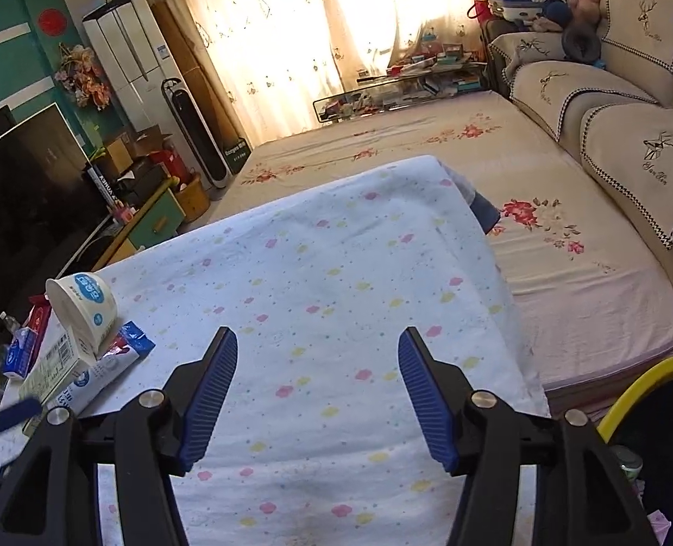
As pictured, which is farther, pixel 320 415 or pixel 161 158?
pixel 161 158

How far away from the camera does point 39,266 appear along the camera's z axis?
1.23 m

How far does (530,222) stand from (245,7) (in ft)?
8.03

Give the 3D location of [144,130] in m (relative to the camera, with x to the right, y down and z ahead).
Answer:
(-1.369, -1.007, 1.945)

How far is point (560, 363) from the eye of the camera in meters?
0.61

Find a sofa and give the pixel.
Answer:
[657,135]

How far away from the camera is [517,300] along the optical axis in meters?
0.77

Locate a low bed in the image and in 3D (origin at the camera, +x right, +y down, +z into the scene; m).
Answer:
[484,179], at (0.576, -0.353, 1.169)

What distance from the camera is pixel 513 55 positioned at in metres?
1.33

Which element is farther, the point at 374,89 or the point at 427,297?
the point at 374,89

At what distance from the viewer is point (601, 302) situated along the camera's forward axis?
652 mm

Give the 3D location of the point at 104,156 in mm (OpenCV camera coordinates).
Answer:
(-1395, -685, 1566)

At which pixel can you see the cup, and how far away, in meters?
(85, 304), 0.253 meters

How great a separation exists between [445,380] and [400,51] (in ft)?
8.72

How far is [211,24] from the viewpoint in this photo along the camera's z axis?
1954 millimetres

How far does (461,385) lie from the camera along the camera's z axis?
0.09 meters

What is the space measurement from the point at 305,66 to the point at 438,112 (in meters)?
1.15

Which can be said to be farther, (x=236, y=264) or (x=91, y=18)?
(x=91, y=18)

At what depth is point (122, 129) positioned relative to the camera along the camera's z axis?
1783 mm

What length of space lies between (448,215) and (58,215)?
198.8 cm
